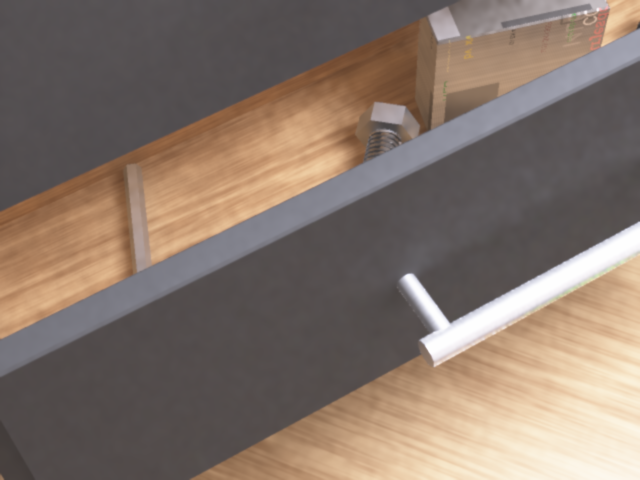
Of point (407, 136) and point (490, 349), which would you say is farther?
point (490, 349)

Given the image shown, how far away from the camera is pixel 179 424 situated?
0.454m

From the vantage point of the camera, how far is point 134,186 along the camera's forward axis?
566 millimetres

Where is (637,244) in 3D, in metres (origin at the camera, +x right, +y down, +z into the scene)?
(0.120, 0.002, 0.464)

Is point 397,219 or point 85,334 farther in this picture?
point 397,219

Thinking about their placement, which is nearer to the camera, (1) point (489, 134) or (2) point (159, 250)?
(1) point (489, 134)

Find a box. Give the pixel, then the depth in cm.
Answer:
[498, 49], 54.2 cm

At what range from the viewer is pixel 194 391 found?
1.446ft

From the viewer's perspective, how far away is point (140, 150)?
57.6 cm

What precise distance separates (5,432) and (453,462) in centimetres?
24.5

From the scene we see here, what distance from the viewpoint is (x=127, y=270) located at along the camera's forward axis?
55.0 cm

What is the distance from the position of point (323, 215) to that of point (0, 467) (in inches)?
11.36

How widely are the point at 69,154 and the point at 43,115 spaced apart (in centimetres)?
2.2

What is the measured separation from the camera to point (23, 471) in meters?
0.621

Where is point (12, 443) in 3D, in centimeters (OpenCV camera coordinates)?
(-14.9, 9.8, 59.4)

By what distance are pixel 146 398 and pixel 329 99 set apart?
0.732 ft

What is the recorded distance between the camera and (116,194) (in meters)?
0.573

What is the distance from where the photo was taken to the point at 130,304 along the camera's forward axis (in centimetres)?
38.0
